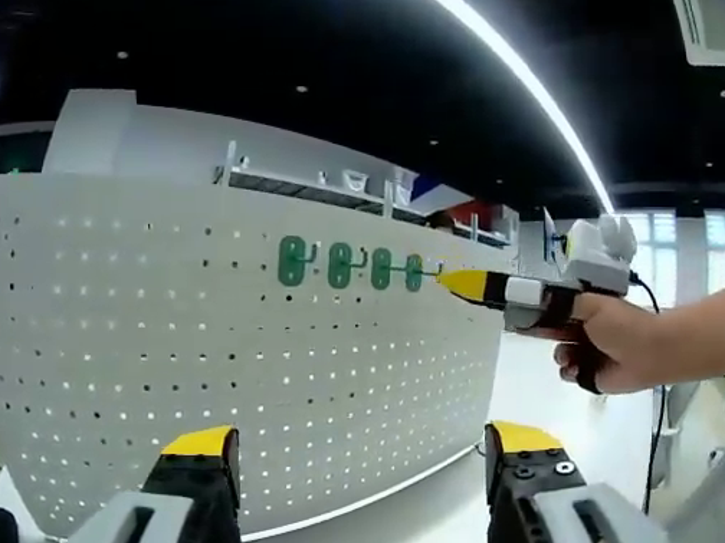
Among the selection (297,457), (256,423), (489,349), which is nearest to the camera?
(256,423)

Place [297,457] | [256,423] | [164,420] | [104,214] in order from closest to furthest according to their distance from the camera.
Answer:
[104,214], [164,420], [256,423], [297,457]

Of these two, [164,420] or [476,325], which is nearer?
[164,420]

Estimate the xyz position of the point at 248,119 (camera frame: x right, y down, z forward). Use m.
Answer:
(-1.124, -1.521, 2.613)

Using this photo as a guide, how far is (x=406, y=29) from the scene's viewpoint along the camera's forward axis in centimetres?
165.8

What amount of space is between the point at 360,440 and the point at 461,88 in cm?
282.9

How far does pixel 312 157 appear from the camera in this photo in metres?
3.032

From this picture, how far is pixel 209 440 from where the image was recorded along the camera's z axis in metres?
0.081

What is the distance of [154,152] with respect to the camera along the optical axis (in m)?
2.093

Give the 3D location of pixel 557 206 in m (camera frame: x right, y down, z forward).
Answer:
(3.447, -1.203, 4.523)

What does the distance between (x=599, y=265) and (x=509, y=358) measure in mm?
1170

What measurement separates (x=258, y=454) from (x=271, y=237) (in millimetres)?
206

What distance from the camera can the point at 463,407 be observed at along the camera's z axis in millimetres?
443

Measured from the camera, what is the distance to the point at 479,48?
1.750 meters

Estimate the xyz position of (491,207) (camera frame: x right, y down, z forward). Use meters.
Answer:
(2.165, -1.097, 4.748)

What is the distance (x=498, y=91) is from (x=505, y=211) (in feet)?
9.542

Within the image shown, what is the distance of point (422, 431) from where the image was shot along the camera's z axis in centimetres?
38.2

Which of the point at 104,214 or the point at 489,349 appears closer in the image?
the point at 104,214

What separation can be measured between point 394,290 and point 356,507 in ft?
0.961

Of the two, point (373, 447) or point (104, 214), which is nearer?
point (104, 214)

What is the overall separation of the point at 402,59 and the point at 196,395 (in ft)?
8.408

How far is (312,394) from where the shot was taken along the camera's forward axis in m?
0.280

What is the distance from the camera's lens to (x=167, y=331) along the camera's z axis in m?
0.201
